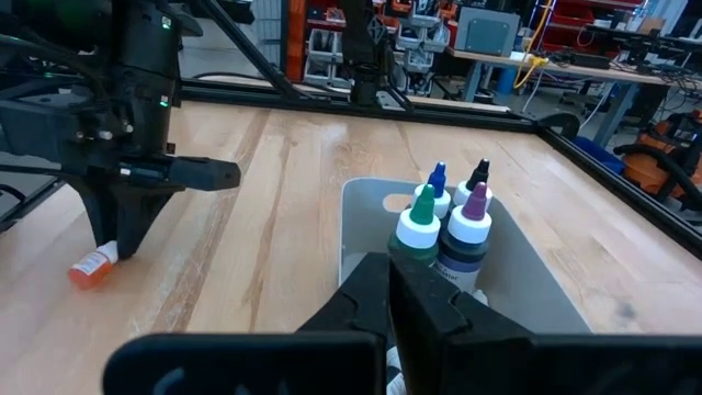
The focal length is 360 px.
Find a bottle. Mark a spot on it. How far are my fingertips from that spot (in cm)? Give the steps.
Where the fingertips would meet: at (387, 260), depth: about 10.9 cm
Bottle: at (91, 269), depth: about 26.8 cm
Ahead = object depth - fingertip depth = 26.8 - 10.9 = 15.9 cm
Right of the fingertips: about -21.0 cm
Down from the fingertips: about 3.5 cm
Distance = sqrt(ahead^2 + right^2 + down^2) = sqrt(15.9^2 + (-21.0)^2 + 3.5^2) = 26.6 cm
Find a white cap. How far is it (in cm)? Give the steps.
Location: (418, 236)
Edge pixels: (397, 224), (438, 235)
Size in the image = sqrt((438 - 397)^2 + (235 - 224)^2) = 42 px
Physical size: about 2.8 cm
Depth = focal length * physical size / size in the image = 360 * 2.8 / 42 = 24.0 cm
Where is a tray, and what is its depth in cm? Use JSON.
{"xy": [520, 286], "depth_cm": 25.8}
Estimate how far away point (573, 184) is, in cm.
53.8
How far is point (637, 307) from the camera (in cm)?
33.0
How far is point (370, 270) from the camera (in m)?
0.087
